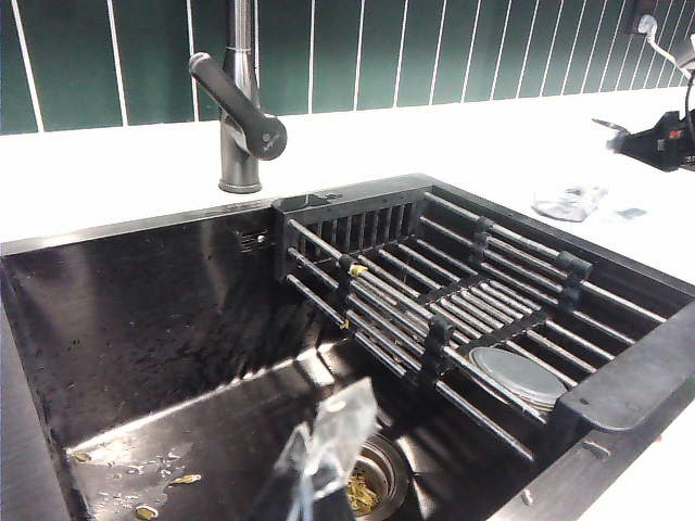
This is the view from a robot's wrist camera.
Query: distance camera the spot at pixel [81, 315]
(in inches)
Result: 17
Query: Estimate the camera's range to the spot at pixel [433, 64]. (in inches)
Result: 30
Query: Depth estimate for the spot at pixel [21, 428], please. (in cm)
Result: 23
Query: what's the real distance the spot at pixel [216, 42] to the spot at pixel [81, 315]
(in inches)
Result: 13
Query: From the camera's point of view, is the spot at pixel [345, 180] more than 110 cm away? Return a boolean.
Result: False
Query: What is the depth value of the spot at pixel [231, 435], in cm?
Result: 50
